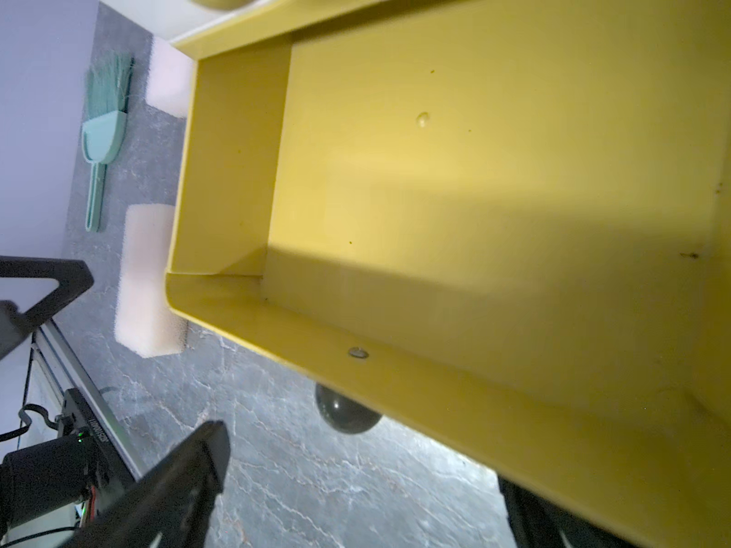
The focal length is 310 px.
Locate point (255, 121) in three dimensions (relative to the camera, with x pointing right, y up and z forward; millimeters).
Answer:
(-59, 76, 160)

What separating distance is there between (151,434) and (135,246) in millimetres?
159

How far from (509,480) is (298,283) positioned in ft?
0.411

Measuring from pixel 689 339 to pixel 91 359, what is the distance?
19.86 inches

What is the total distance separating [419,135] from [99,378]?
0.424m

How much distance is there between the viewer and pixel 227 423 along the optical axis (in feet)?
0.703

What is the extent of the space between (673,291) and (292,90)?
0.597ft

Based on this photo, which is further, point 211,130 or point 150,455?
point 150,455

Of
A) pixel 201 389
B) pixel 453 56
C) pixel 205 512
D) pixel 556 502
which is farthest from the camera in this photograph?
pixel 201 389

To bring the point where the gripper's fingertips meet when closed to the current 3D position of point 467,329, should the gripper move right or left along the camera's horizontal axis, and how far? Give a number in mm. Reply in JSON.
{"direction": "right", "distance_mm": 41}

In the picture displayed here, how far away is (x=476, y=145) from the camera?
0.120m

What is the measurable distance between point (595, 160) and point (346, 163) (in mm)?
99

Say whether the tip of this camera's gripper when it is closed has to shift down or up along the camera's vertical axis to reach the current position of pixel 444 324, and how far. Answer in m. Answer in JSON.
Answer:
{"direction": "up", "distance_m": 0.030}

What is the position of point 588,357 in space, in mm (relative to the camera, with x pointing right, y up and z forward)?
(70, -24, 99)

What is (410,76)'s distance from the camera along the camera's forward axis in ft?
0.438

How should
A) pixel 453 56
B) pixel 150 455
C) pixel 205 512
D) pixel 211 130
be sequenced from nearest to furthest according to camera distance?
pixel 205 512 → pixel 453 56 → pixel 211 130 → pixel 150 455

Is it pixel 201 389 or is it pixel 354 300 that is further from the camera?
pixel 201 389

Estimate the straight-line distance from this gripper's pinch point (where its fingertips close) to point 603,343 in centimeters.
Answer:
8.1

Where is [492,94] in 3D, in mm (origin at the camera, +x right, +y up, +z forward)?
(48, 64, 117)

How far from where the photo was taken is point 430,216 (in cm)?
13.0

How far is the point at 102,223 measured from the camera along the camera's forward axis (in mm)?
357

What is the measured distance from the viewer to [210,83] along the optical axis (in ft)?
0.460

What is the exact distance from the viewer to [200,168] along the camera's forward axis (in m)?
0.144

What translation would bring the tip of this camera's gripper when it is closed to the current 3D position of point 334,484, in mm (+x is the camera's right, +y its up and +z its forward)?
(-15, -55, 68)

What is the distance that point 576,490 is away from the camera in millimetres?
71

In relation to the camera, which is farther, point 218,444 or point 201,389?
point 201,389

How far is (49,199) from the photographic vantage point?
17.26 inches
